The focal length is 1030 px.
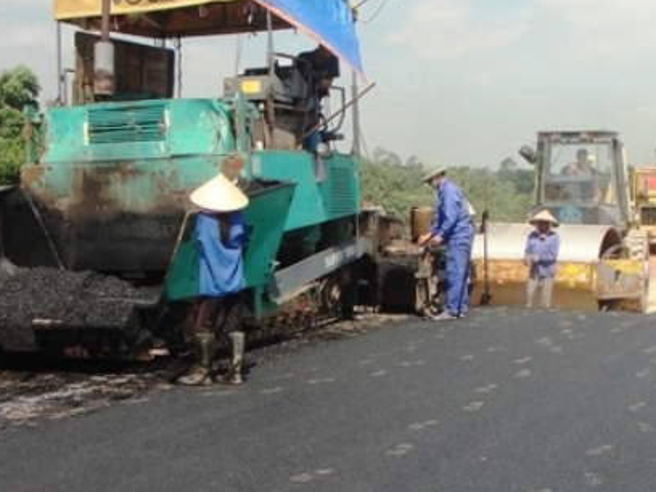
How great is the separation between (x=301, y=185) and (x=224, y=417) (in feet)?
11.2

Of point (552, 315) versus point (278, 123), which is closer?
point (278, 123)

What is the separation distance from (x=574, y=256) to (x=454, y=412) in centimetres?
726

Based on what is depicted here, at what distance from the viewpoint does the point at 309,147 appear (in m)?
9.36

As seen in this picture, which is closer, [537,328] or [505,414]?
[505,414]

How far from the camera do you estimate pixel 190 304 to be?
23.6ft

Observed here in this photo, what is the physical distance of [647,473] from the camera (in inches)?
191

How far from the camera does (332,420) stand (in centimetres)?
563

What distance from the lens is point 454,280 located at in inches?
415

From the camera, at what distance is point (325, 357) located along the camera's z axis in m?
7.80

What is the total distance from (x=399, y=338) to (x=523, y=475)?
14.2 feet

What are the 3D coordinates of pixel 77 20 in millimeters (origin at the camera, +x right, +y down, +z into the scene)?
(-2127, -1924, 8887)

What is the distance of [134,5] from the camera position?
8456 mm

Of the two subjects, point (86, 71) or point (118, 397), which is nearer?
point (118, 397)

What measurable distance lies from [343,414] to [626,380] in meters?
2.38

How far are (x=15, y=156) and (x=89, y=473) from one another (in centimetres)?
2232

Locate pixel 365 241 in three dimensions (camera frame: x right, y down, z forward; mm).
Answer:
(391, -41, 10558)

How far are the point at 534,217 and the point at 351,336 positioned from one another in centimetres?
411

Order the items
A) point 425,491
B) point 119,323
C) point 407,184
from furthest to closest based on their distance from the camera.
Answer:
point 407,184, point 119,323, point 425,491

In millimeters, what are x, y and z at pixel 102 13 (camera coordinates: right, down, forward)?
(-1801, -1855, 8324)

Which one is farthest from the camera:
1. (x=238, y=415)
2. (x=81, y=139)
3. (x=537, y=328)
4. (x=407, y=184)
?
(x=407, y=184)

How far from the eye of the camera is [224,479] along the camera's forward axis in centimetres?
450

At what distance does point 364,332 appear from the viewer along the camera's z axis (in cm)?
958
